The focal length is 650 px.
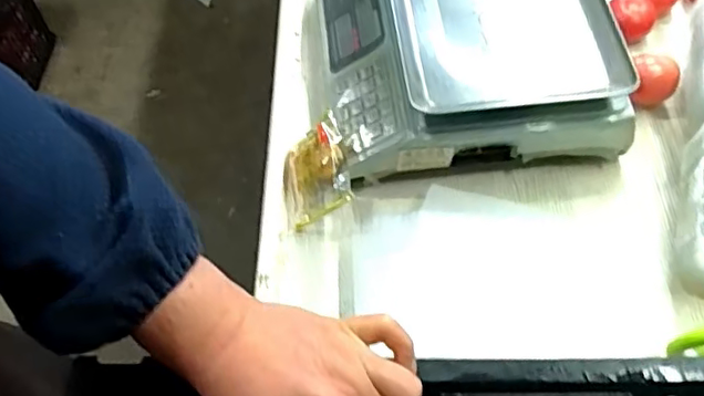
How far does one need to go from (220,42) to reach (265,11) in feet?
0.525

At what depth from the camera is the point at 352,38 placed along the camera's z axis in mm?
815

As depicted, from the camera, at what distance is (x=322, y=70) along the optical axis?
828mm

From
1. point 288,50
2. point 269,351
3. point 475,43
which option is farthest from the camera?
point 288,50

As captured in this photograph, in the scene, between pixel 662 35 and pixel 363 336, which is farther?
pixel 662 35

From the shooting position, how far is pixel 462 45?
0.714m

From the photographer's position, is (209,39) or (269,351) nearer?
(269,351)

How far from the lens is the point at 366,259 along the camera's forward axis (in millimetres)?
730

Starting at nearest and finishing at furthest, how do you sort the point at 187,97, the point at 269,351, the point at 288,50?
1. the point at 269,351
2. the point at 288,50
3. the point at 187,97

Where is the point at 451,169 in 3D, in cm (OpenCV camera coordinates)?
(11.8, -3.4, 77.5)

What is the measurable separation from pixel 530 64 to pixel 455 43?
8.5 cm

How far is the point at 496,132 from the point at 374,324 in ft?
1.263

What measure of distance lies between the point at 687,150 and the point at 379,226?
35.3 centimetres

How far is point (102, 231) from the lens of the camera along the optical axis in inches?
12.92

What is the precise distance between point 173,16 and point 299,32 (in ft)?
4.232

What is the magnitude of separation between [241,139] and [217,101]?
144 mm

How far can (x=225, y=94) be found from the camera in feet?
6.099

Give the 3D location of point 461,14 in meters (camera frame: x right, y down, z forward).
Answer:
(0.124, -0.208, 0.740)

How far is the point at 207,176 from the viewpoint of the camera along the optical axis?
179.7cm

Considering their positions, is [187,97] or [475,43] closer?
[475,43]

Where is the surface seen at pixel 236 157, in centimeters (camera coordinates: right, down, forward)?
(-32.0, -11.2, 180.3)

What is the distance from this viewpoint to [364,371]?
0.370 metres

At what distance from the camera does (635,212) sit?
0.756 metres
